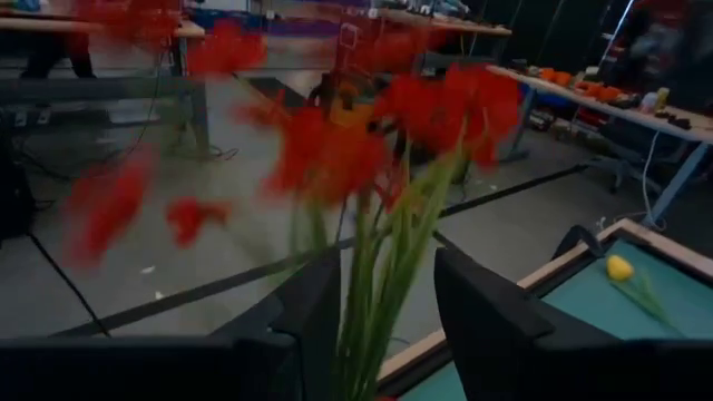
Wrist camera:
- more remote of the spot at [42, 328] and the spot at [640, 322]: the spot at [42, 328]
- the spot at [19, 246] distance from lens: 1.62 m
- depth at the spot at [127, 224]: 1.86 m
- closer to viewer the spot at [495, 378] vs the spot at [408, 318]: the spot at [495, 378]
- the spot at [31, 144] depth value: 2.06 m
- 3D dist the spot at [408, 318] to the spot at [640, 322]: 1.13 m
